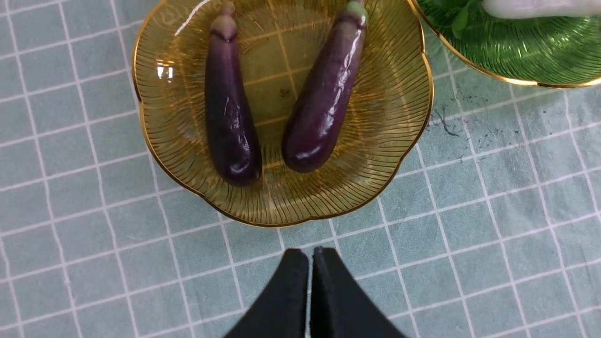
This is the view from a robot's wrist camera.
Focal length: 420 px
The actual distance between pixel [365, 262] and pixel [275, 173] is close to 11.2 cm.
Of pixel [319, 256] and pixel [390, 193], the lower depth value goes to pixel [319, 256].
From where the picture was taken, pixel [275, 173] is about 37.9 cm away.
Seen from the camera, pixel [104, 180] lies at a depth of 38.0 cm.
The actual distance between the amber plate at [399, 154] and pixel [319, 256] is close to 25.6 cm.
